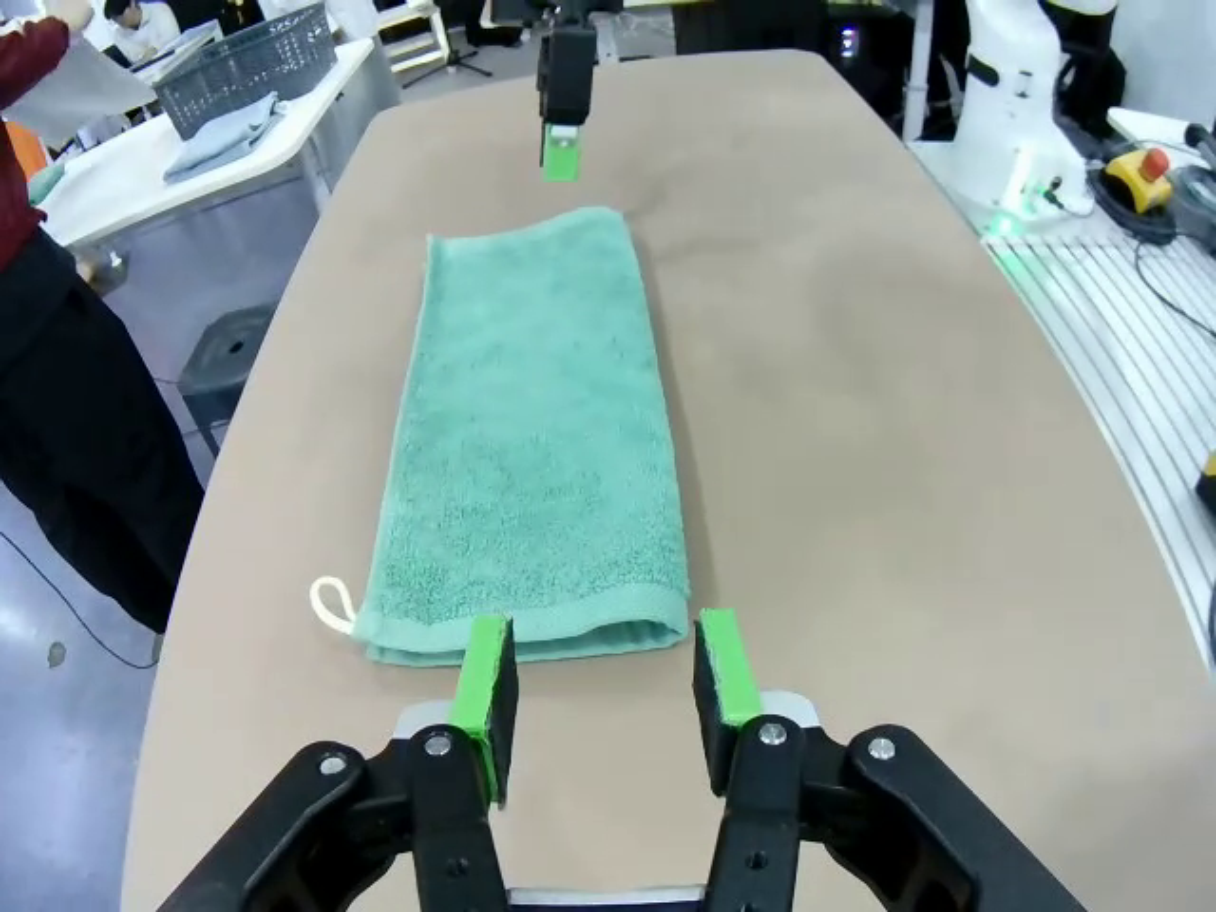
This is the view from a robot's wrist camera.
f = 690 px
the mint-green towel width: 170 mm
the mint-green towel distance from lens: 382 mm
